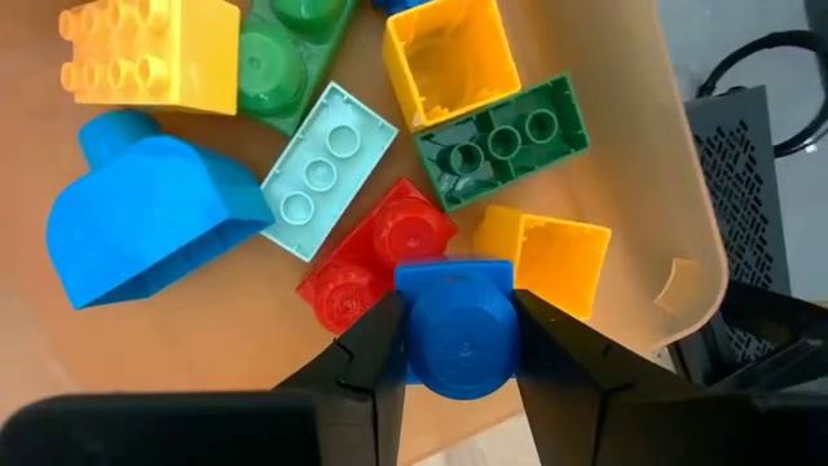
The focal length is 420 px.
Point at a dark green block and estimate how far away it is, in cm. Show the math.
Pixel: (291, 27)
Edges: (240, 31), (326, 69)
Size in the image = √((326 - 240)² + (69 - 31)²) = 94 px
True size ≈ 2.9 cm
Depth = focal length · true size / size in the image = 420 · 2.9 / 94 = 13.0 cm
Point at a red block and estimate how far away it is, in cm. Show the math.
Pixel: (406, 231)
Edges: (321, 322), (432, 205)
Size in the image = √((432 - 321)² + (322 - 205)²) = 161 px
True size ≈ 5.7 cm
Depth = focal length · true size / size in the image = 420 · 5.7 / 161 = 14.9 cm
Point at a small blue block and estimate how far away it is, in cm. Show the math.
Pixel: (164, 206)
Edges: (50, 250), (215, 153)
Size in the image = √((215 - 50)² + (250 - 153)²) = 191 px
True size ≈ 6.0 cm
Depth = focal length · true size / size in the image = 420 · 6.0 / 191 = 13.2 cm
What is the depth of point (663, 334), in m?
0.14
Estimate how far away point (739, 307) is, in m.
0.22
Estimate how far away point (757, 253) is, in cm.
50.9
